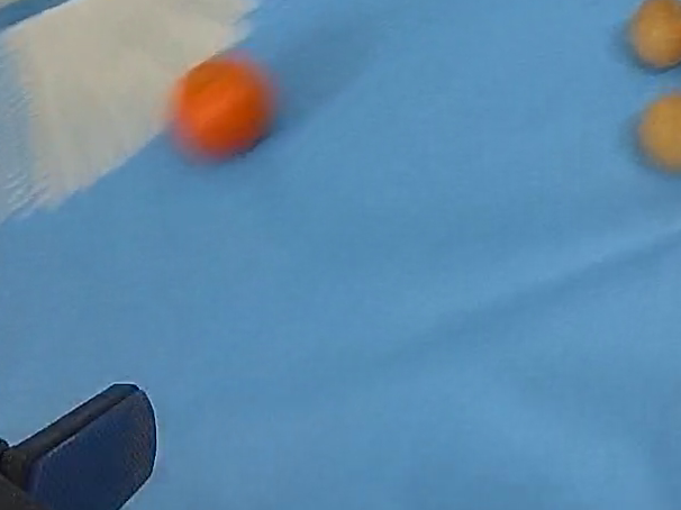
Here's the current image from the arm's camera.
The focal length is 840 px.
To hide the single orange at (223, 106), which half of the photo should you cover, the left or right? -> left
If the left half of the photo were blacked out, could you still see the single orange at (223, 106)? -> no
